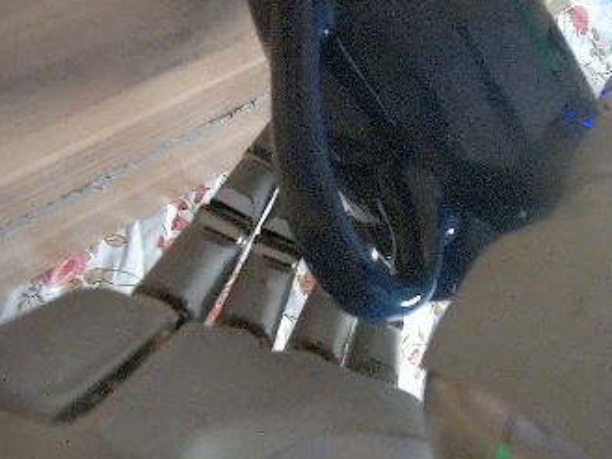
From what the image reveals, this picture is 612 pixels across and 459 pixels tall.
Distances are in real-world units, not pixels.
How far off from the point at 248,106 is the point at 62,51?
0.191 m

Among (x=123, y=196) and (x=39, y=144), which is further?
(x=123, y=196)

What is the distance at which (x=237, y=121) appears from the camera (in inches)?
13.79

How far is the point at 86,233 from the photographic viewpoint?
0.449 metres

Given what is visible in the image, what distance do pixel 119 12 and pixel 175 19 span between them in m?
0.024

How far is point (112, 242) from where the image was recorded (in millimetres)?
546

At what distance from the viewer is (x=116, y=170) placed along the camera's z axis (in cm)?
30.0

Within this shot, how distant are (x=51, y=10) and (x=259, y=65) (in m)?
0.145

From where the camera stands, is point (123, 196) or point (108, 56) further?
point (123, 196)

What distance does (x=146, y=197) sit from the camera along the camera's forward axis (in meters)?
0.440

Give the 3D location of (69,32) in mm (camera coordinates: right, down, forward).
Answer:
(-68, -53, 137)

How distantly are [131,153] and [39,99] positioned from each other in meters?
0.119

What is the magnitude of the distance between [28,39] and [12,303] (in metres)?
0.478

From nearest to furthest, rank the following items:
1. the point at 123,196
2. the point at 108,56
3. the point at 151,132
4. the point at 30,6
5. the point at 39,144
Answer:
the point at 30,6 < the point at 108,56 < the point at 39,144 < the point at 151,132 < the point at 123,196

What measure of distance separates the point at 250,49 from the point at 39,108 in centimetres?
9.8

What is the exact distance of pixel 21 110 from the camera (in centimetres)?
16.4

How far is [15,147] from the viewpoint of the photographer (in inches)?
7.44

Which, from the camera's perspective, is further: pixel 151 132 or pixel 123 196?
pixel 123 196

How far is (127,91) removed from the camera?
0.195 metres

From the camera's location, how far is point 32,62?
0.140 meters

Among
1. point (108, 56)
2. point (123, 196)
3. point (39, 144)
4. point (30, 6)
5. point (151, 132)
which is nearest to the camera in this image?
point (30, 6)

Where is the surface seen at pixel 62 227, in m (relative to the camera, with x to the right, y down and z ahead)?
(-0.193, 0.000, 0.368)

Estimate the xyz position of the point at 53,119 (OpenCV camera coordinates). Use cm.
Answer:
(-9.8, -3.9, 18.3)
